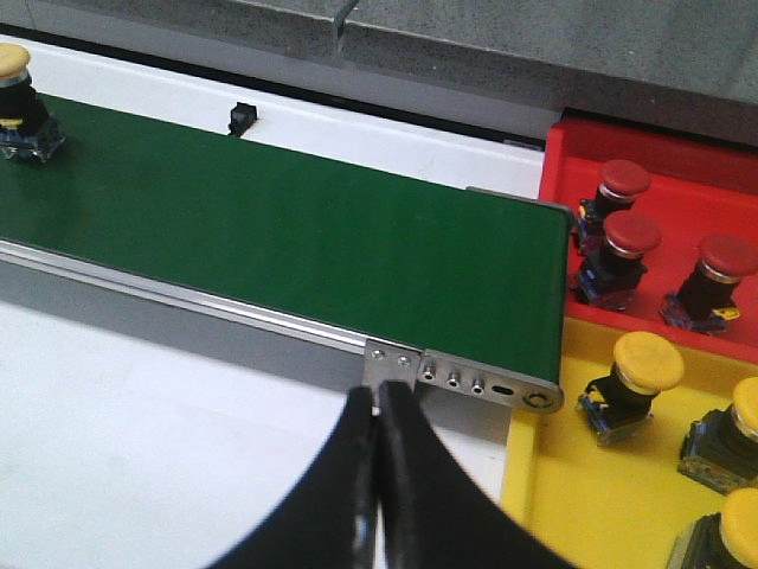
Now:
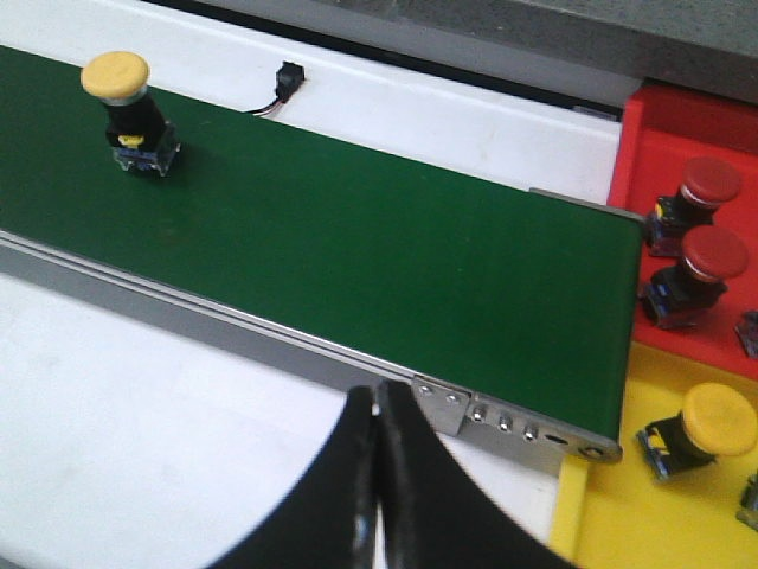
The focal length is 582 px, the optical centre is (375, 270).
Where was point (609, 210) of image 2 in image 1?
[538, 202]
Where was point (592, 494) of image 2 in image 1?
[541, 459]
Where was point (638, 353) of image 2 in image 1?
[572, 328]
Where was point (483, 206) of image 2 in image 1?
[425, 200]
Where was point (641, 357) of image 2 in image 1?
[575, 331]
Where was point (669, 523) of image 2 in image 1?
[617, 482]
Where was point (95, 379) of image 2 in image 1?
[41, 377]
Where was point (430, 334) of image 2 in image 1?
[380, 302]
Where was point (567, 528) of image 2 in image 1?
[519, 479]
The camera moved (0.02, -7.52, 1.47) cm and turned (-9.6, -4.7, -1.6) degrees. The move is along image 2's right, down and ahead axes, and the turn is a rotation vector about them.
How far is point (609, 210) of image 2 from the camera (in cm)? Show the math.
In image 1: (538, 202)
Lens distortion: small
Corrected for the turn = (538, 202) rotated by (9.6, 4.7, 1.6) degrees = (601, 102)
Shift in y = 102 − 210 = -108 px
Pixels from centre = 102 − 270 = -168 px
Depth = (focal length × move down − pixels from centre × move ahead) ÷ shift = (582 × (-7.52) − (-168) × 1.47) ÷ (-108) = (-4376.64 − (-246.96)) ÷ (-108) = -4129.68 ÷ (-108) = 38.2 cm
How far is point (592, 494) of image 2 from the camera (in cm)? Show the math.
In image 1: (541, 459)
Lens distortion: small
Corrected for the turn = (541, 459) rotated by (9.6, 4.7, 1.6) degrees = (582, 364)
Shift in y = 364 − 494 = -130 px
Pixels from centre = 364 − 270 = 94 px
Depth = (focal length × move down − pixels from centre × move ahead) ÷ shift = (582 × (-7.52) − 94 × 1.47) ÷ (-130) = (-4376.64 − 138.18) ÷ (-130) = -4514.82 ÷ (-130) = 34.7 cm
